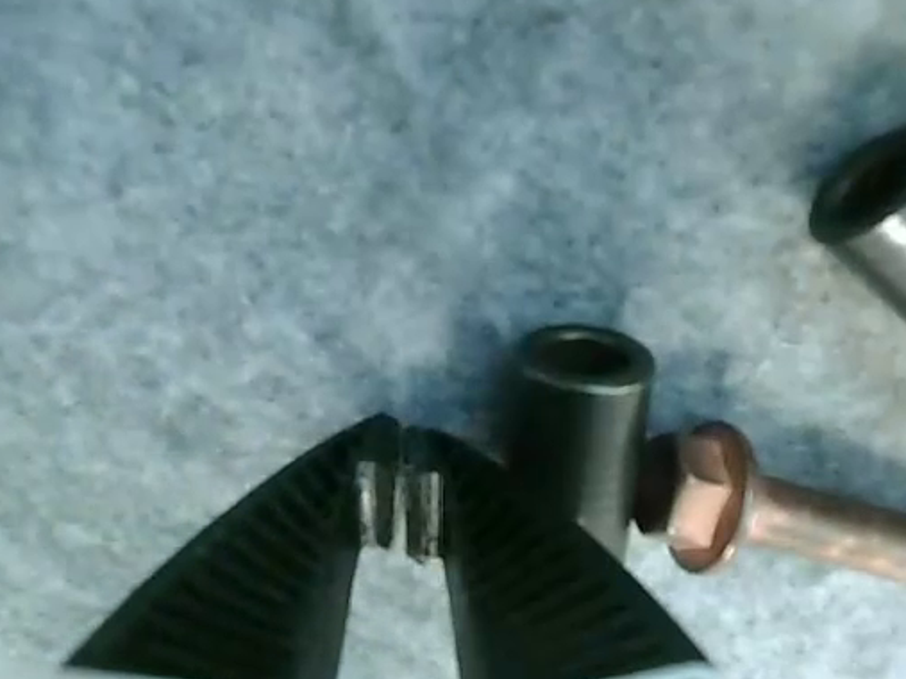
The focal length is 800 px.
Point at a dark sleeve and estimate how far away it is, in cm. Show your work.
Location: (583, 415)
Opposite edges: (560, 511), (590, 326)
Size in the image = sqrt((590 - 560)^2 + (511 - 326)^2) = 187 px
Real size: about 2.4 cm
Distance from the camera = focal length * real size / size in the image = 800 * 2.4 / 187 = 10.3 cm
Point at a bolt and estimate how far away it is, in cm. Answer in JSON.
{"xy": [833, 528], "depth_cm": 11.1}
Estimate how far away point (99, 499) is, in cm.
12.2
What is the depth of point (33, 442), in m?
0.118
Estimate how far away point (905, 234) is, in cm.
8.9
